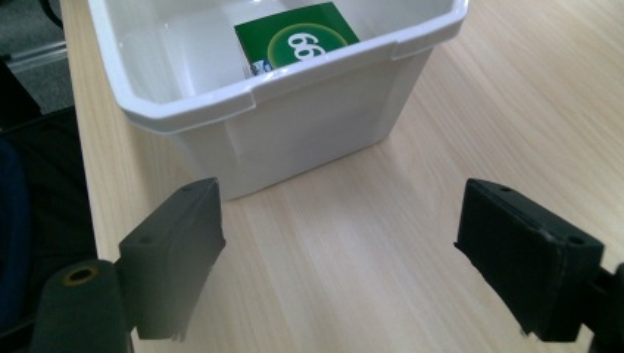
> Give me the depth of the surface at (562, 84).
Roughly 31.0 cm from the viewpoint.
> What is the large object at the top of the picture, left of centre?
It is a white plastic bin with an open top.
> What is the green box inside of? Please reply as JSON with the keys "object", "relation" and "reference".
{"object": "green box", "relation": "in", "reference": "white plastic bin"}
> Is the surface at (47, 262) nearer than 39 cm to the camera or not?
yes
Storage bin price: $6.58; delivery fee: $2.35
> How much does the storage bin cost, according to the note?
The storage bin costs $6.58.
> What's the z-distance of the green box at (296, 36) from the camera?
Looks like 21.4 cm.
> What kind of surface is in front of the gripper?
A light wood-grain tabletop
